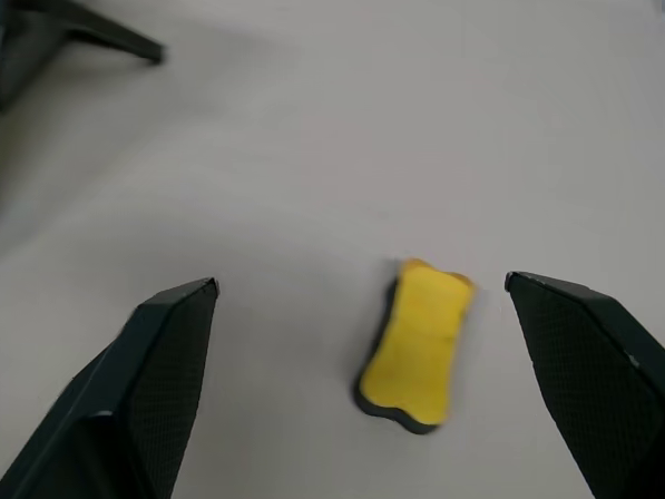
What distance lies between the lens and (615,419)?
6.8 cm

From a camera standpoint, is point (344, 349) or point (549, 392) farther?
point (344, 349)

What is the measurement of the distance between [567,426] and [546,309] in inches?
0.86

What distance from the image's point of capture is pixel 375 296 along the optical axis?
21.2 cm

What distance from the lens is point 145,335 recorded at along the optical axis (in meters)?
0.069

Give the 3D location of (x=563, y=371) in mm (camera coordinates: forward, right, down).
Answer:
(82, 43, 23)

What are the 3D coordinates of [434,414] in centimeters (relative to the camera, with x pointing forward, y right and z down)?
(17.4, 4.0, 6.6)

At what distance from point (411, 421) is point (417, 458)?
14mm

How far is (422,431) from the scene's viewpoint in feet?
0.576

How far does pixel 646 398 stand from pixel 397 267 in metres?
0.161

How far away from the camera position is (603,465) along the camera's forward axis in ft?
0.234

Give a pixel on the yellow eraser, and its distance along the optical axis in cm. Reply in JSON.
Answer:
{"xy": [418, 343], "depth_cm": 18.8}

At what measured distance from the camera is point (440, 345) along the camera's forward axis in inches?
7.44

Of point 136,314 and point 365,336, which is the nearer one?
point 136,314

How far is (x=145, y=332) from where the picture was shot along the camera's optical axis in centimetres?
6.9

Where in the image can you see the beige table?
(412, 133)

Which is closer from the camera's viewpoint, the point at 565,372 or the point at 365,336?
the point at 565,372

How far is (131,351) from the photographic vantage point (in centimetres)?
6.5

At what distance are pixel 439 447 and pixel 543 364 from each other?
0.102 metres
